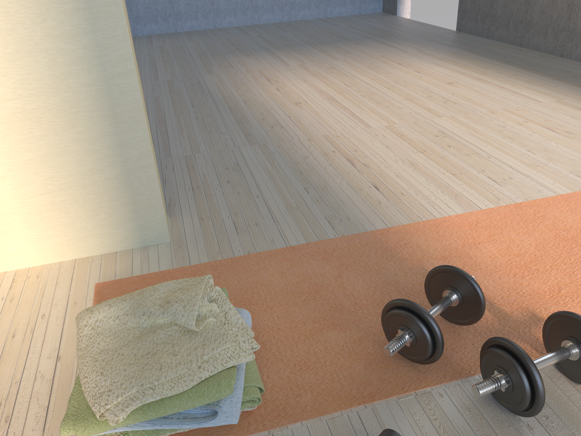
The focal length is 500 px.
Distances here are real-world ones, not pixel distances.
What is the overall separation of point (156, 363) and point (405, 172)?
1520 millimetres

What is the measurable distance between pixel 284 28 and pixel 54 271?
5192 mm

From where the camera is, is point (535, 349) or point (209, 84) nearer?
point (535, 349)

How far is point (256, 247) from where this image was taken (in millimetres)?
1780

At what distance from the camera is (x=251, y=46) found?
5236 mm

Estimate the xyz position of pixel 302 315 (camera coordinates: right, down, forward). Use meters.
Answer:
(0.03, 0.28, 1.44)

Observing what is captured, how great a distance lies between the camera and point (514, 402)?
1070 millimetres

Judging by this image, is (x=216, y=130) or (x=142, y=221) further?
(x=216, y=130)

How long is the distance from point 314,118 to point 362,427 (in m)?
2.19

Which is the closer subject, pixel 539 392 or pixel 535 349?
pixel 539 392

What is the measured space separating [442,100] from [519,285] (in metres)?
1.96

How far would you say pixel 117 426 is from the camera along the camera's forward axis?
1016 mm

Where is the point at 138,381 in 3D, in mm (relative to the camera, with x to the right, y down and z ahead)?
(-310, 333, 1029)

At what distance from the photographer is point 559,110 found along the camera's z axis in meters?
2.89

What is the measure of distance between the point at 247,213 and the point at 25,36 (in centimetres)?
96

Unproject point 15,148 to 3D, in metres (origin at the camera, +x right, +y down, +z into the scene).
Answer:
(-0.85, -0.22, 1.56)

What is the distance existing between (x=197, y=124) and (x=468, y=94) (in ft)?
5.75

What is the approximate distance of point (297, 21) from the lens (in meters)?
6.60

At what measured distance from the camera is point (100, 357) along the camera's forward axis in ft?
3.65

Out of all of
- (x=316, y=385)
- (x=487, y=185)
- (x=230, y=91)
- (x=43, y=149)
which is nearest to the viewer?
(x=316, y=385)

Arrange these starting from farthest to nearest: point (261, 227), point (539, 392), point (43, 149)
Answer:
point (261, 227), point (43, 149), point (539, 392)

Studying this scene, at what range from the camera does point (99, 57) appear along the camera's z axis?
1.50 meters

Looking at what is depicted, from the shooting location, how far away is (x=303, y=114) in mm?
3100
